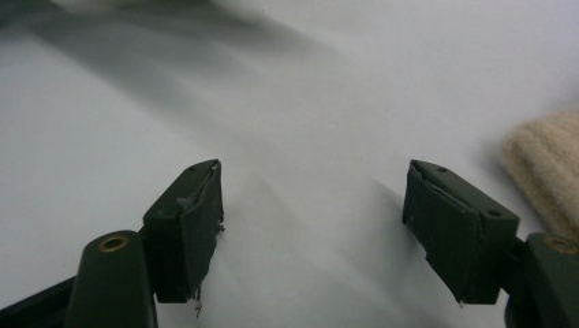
(1) Find the distance between the beige glove at (x=545, y=164) and the camera.
1) 0.099 m 2) 0.027 m 3) 0.052 m
Solution: 1) 0.099 m
(2) What's the camera depth reading for pixel (x=403, y=110)?
1) 0.216 m 2) 0.133 m
Solution: 2) 0.133 m
(3) What's the range from the camera to pixel (x=156, y=197)?
1) 0.114 m 2) 0.212 m
Solution: 1) 0.114 m
(4) I want to know how far pixel (x=262, y=223) is from the camera.
1) 0.061 m 2) 0.108 m 3) 0.035 m
Solution: 2) 0.108 m
(5) Who's farther from the camera here, pixel (x=209, y=297) or pixel (x=38, y=94)?
1) pixel (x=38, y=94) 2) pixel (x=209, y=297)
Solution: 1) pixel (x=38, y=94)
(6) What's the camera depth reading for pixel (x=241, y=293)?
1) 0.166 m 2) 0.097 m 3) 0.487 m 4) 0.284 m
Solution: 2) 0.097 m
(7) Work out how far the beige glove at (x=545, y=164) is from pixel (x=156, y=197).
1) 0.286 m 2) 0.032 m 3) 0.138 m 4) 0.067 m
Solution: 3) 0.138 m
(8) What's the 3D distance pixel (x=209, y=297) to pixel (x=262, y=223)?
1) 0.030 m 2) 0.053 m 3) 0.094 m
Solution: 1) 0.030 m
